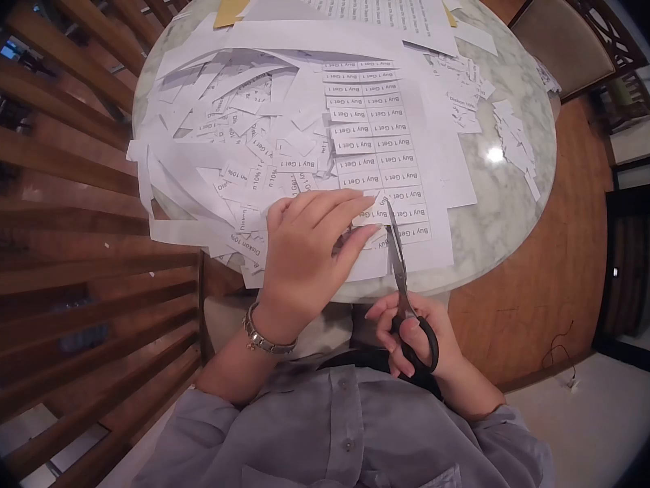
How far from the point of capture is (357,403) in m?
0.22

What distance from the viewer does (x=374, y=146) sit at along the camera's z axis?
0.748 feet

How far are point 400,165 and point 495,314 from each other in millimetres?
1126

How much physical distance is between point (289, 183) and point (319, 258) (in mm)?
102

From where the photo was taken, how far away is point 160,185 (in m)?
0.24

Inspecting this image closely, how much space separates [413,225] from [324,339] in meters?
0.22

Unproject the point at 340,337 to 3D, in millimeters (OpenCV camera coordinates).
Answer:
(24, 142, 363)

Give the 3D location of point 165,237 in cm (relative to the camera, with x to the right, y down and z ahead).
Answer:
(-18.7, -0.7, 25.1)

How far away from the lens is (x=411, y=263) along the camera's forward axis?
0.23 meters

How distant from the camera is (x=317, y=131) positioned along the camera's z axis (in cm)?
23.4

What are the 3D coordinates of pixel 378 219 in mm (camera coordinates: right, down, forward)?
(47, -22, 217)

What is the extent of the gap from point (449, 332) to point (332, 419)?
0.14m

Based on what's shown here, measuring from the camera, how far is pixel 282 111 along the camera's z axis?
231mm

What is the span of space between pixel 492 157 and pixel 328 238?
23.8 centimetres

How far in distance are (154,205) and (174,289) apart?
1.986 feet

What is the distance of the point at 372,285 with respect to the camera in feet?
0.79

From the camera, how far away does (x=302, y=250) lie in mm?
167

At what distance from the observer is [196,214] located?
0.775 ft
